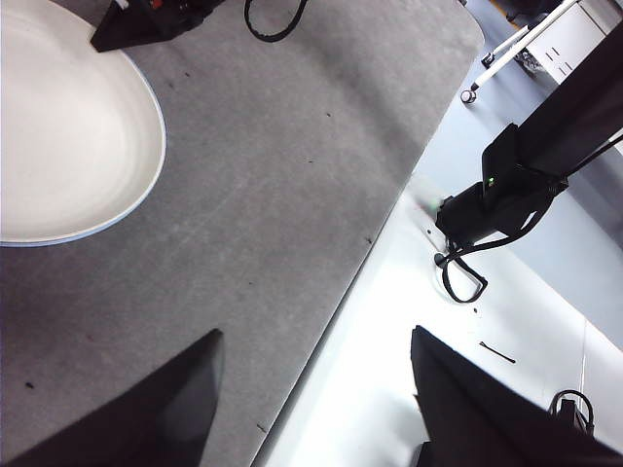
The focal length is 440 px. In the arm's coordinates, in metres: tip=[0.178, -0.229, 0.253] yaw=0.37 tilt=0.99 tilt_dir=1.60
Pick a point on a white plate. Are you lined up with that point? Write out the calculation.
White plate: at (57, 127)
Spot straight below the gripper: (164, 437)
Error right in the picture ~ -0.119 m
Error up in the picture ~ 0.199 m
Picture right, in the arm's axes = (cos(yaw), sin(yaw)) = (cos(0.37), sin(0.37)) = (0.932, 0.362)
Picture up, in the arm's axes = (-sin(yaw), cos(yaw)) = (-0.362, 0.932)
Move = error right * picture right + error up * picture up = -0.119 * (0.932, 0.362) + 0.199 * (-0.362, 0.932) = (-0.183, 0.142) m
Target = tip + move = (0.178, -0.229) + (-0.183, 0.142) = (-0.005, -0.087) m
Distance to move = sqrt((-0.183)**2 + 0.142**2) = 0.232 m
Lined up (within 0.02 m)? 0.232 >= 0.02, so no
